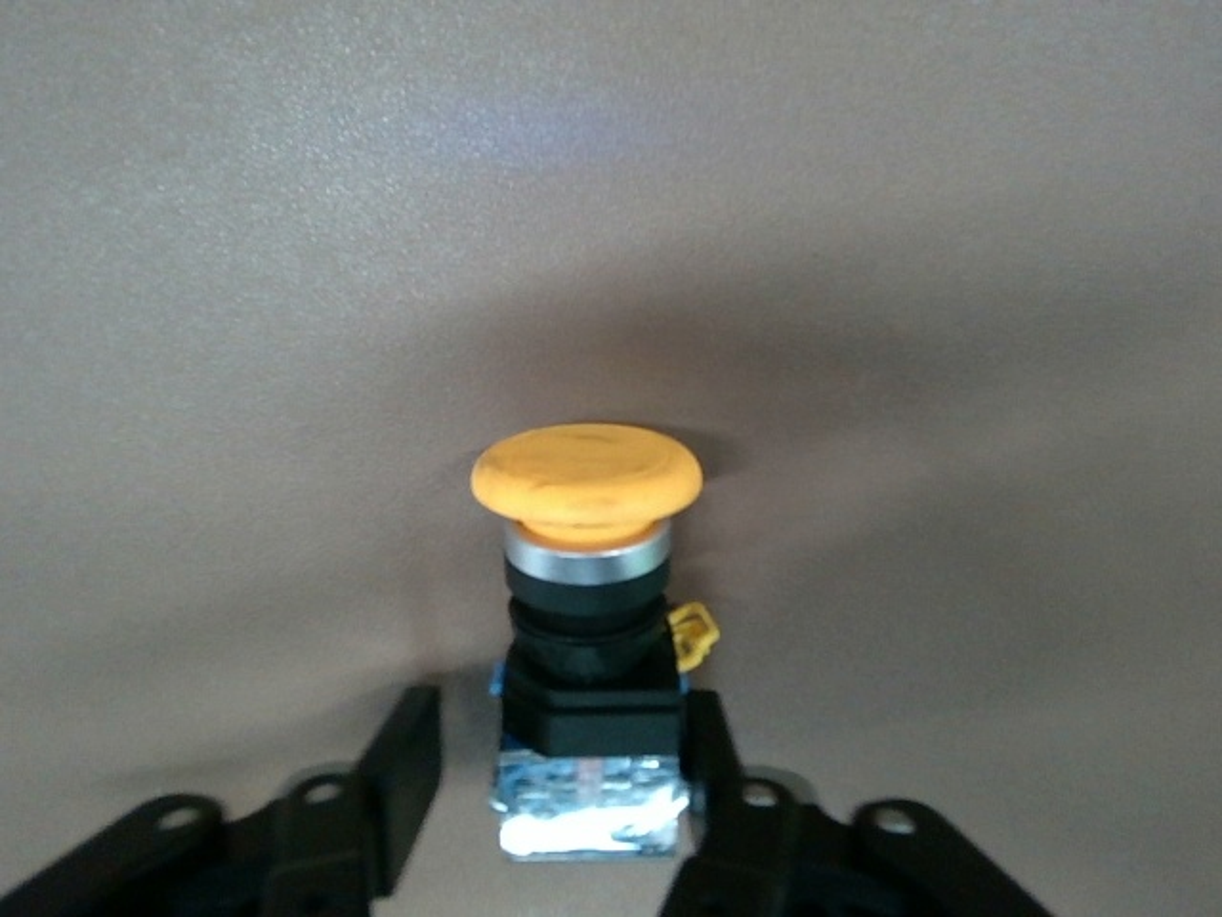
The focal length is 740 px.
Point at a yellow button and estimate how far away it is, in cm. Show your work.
Pixel: (587, 486)
Edges: (472, 487), (699, 487)
Span in pixels = 699 - 472 = 227 px
Actual span ≈ 3.7 cm
Depth = focal length × actual span / span in pixels = 740 × 3.7 / 227 = 12.1 cm
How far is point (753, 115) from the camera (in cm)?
12.8
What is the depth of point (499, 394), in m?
0.14
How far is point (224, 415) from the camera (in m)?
0.14
